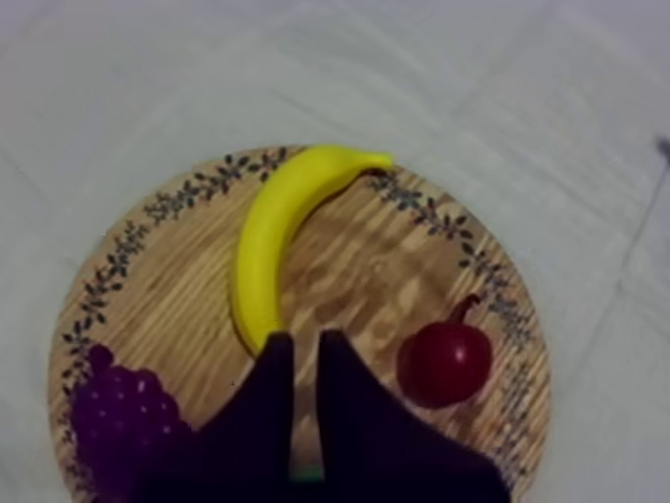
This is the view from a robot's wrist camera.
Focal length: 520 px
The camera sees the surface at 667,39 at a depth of 444 mm.
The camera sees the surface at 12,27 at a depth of 431 mm.
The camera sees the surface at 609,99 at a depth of 403 mm.
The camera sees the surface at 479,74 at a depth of 408 mm.
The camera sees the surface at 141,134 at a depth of 382 mm.
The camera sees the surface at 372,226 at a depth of 341 mm.
